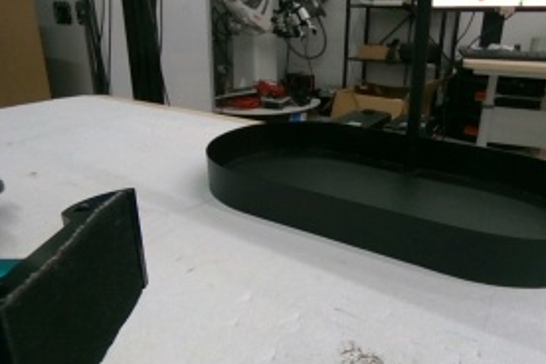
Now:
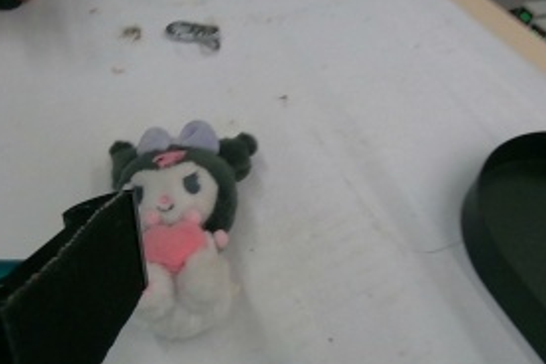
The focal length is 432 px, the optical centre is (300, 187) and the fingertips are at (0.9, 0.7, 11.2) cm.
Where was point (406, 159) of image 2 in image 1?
[155, 176]
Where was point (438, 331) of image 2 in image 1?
[207, 239]
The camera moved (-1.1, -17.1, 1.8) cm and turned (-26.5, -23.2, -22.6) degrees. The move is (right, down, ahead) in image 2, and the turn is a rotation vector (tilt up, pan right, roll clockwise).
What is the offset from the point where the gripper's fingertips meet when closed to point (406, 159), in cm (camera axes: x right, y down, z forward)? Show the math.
In image 1: (155, 176)
Lens distortion: small
Corrected for the turn = (155, 176) rotated by (26.5, 23.2, 22.6) degrees = (386, -61)
Parallax in y = -61 − 159 = -220 px
Pixels from centre = -61 − 187 = -248 px
Depth = (focal length × move down − pixels from centre × move ahead) ÷ parallax = (432 × (-17.1) − (-248) × 1.8) ÷ (-220) = (-7387.2 − (-446.4)) ÷ (-220) = -6940.8 ÷ (-220) = 31.5 cm
Right of the camera = (x − centre x) × depth ÷ focal length = (406 − 300) × 31.5 ÷ 432 = 7.7 cm
Down from the camera = (y − centre y) × depth ÷ focal length = (159 − 187) × 31.5 ÷ 432 = -2.0 cm
Offset = (right, down, depth) − fingertips = (7.7, -2.0, 31.5) − (0.9, 0.7, 11.2) = (6.8, -2.7, 20.3) cm
Between the fingers? no
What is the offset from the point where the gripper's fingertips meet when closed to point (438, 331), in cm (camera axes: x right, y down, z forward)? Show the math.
In image 1: (207, 239)
Lens distortion: small
Corrected for the turn = (207, 239) rotated by (26.5, 23.2, 22.6) degrees = (411, 29)
Parallax in y = 29 − 331 = -302 px
Pixels from centre = 29 − 187 = -158 px
Depth = (focal length × move down − pixels from centre × move ahead) ÷ parallax = (432 × (-17.1) − (-158) × 1.8) ÷ (-302) = (-7387.2 − (-284.4)) ÷ (-302) = -7102.8 ÷ (-302) = 23.5 cm
Right of the camera = (x − centre x) × depth ÷ focal length = (438 − 300) × 23.5 ÷ 432 = 7.5 cm
Down from the camera = (y − centre y) × depth ÷ focal length = (331 − 187) × 23.5 ÷ 432 = 7.8 cm
Offset = (right, down, depth) − fingertips = (7.5, 7.8, 23.5) − (0.9, 0.7, 11.2) = (6.6, 7.1, 12.3) cm
Between the fingers? no
